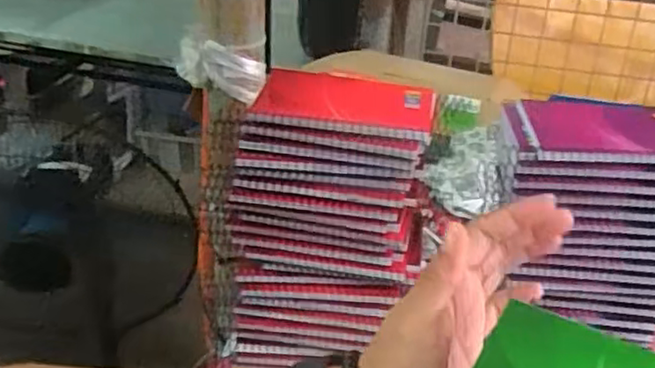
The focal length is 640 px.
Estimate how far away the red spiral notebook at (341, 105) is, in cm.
49.0
